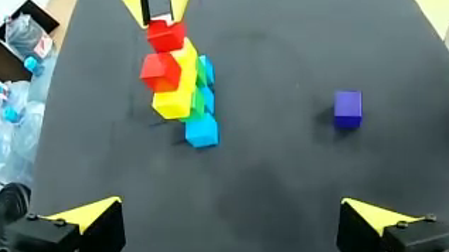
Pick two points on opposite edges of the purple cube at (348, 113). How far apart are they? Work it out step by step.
Physical size ≈ 3.9 cm
Endpoints: (348, 92), (348, 128)
Size in pixels = 128 − 92 = 36 px
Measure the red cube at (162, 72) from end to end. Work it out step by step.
Physical size ≈ 4.1 cm
Endpoints: (140, 72), (180, 72)
Size in pixels = 180 − 140 = 40 px
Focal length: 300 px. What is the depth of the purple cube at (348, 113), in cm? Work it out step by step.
Depth = focal length × physical size / size in pixels = 300 × 3.9 / 36 = 32.5 cm
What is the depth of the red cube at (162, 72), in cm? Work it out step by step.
Depth = focal length × physical size / size in pixels = 300 × 4.1 / 40 = 30.8 cm
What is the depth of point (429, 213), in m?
0.243
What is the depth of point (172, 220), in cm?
32.9
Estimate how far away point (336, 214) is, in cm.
27.9
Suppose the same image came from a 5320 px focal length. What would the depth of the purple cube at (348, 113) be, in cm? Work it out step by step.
Depth = focal length × physical size / size in pixels = 5320 × 3.9 / 36 = 576.3 cm
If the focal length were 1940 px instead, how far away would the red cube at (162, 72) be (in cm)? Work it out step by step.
Depth = focal length × physical size / size in pixels = 1940 × 4.1 / 40 = 198.8 cm
